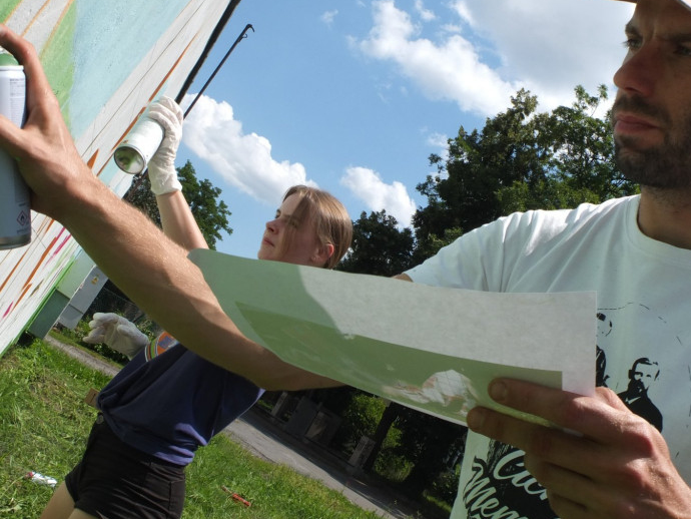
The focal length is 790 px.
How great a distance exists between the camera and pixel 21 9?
1.63m

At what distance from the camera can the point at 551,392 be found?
1025mm

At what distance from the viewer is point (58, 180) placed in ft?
4.29

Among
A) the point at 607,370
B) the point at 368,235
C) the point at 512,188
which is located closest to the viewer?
the point at 607,370

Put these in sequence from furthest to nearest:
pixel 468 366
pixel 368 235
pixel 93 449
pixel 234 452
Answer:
1. pixel 368 235
2. pixel 234 452
3. pixel 93 449
4. pixel 468 366

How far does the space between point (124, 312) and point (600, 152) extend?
55.1ft

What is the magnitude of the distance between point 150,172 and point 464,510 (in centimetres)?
199

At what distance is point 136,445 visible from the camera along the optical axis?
2.73m

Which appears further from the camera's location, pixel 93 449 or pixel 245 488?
pixel 245 488

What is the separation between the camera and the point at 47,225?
4.05 metres

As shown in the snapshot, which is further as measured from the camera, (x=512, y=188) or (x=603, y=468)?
(x=512, y=188)

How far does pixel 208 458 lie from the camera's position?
9.87 meters

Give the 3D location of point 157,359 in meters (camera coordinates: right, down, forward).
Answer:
(-0.71, 0.37, 2.94)

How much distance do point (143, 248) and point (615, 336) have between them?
0.98 meters

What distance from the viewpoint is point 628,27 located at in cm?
193

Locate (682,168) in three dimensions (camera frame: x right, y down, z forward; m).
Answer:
(0.72, -0.19, 1.72)

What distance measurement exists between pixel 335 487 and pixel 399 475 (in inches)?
462

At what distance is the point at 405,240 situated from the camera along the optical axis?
94.1ft

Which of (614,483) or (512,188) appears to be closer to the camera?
(614,483)

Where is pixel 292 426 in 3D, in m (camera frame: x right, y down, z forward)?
(-1.81, 5.72, 27.00)

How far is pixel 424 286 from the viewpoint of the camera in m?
1.04

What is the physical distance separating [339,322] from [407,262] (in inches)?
1061

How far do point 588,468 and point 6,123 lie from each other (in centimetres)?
100
